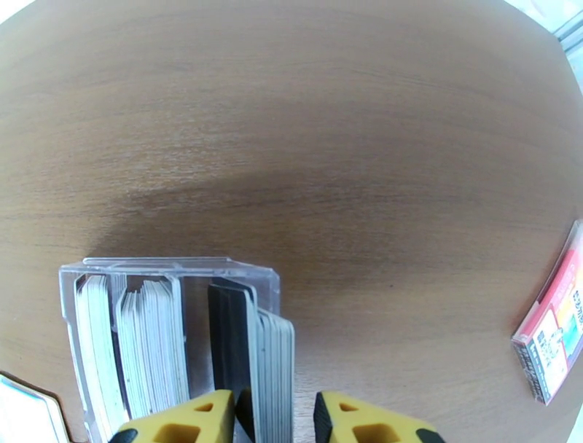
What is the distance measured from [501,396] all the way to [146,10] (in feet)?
1.323

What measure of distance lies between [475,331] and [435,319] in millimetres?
37

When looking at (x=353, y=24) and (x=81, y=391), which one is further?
(x=353, y=24)

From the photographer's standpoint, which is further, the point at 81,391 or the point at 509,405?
the point at 509,405

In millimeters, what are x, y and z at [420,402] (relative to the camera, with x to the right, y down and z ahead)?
(85, 104, 163)

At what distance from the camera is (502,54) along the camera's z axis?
17.5cm

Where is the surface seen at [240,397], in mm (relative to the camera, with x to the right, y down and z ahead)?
(-15, 49, 87)

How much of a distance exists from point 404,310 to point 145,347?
0.135m

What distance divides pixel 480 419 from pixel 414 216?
6.65 inches

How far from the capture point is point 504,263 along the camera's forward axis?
0.168m

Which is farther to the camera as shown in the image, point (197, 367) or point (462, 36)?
point (462, 36)

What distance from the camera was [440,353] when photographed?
0.540 feet

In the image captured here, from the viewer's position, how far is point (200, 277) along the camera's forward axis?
0.508ft

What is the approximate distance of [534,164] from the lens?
6.80 inches

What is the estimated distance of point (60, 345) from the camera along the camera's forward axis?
15.1cm

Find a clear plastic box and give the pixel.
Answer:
[175, 270]

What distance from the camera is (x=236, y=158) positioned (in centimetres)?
16.1

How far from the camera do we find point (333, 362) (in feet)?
0.528
